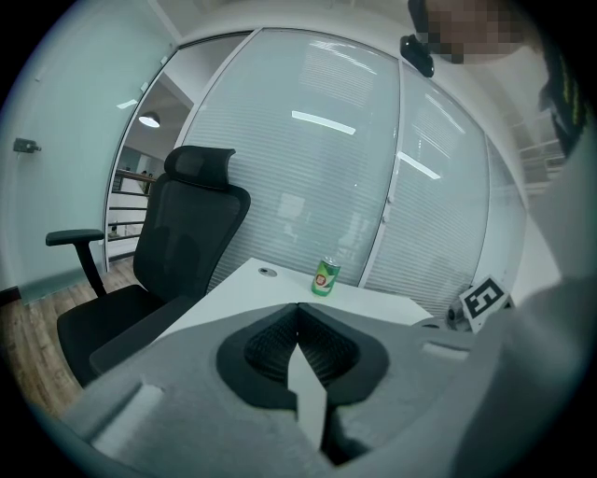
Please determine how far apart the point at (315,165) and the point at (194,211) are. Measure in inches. 20.8 inches
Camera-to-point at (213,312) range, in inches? 8.5 inches
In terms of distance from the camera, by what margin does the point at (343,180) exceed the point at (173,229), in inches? 5.7 inches
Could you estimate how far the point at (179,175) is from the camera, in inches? 17.7 inches
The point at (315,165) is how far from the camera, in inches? 22.6 inches
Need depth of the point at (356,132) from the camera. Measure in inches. 21.7 inches
